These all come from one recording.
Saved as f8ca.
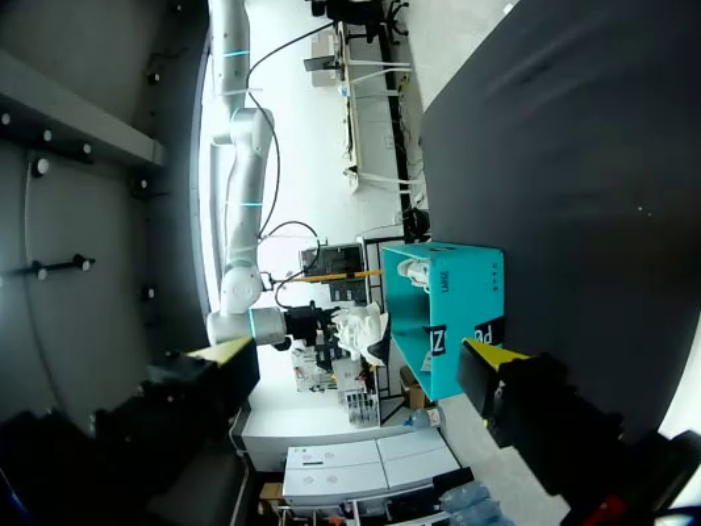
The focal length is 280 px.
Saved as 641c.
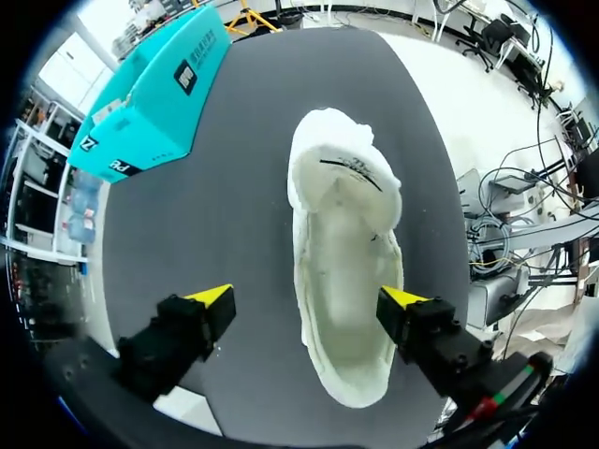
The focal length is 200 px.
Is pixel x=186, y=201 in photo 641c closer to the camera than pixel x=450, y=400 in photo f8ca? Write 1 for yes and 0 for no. 1
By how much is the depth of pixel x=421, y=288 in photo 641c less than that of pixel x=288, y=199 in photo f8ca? 297 centimeters.
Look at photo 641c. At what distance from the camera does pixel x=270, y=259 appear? 23 centimeters.
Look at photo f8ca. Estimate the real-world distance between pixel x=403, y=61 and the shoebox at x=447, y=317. 322 centimeters.
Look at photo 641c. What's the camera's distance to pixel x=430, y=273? 20 centimeters.
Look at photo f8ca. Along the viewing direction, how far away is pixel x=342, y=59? 246 centimeters.
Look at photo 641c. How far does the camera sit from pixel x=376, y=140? 24 centimeters.
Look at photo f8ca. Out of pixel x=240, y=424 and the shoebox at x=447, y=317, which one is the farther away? Pixel x=240, y=424.
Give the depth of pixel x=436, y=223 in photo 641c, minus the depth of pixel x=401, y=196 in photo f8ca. -303 centimeters.
